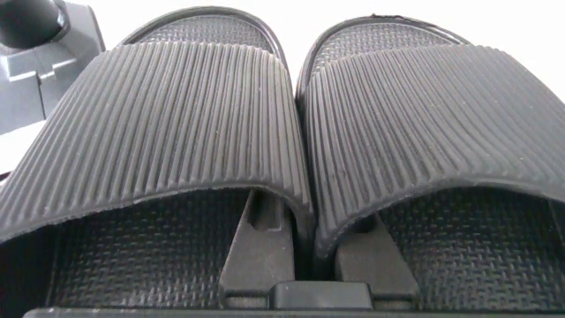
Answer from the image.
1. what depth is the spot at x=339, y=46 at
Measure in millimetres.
Roughly 129 millimetres.
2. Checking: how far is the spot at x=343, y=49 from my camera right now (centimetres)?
I'd say 12.6 centimetres.
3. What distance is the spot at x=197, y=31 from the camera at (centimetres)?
12.5 centimetres, roughly.
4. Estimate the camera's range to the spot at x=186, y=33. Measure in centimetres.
It's roughly 12.4 centimetres from the lens.
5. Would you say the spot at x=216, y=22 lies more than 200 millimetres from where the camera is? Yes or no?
No.
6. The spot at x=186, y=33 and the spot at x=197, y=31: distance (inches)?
Around 0.2 inches.
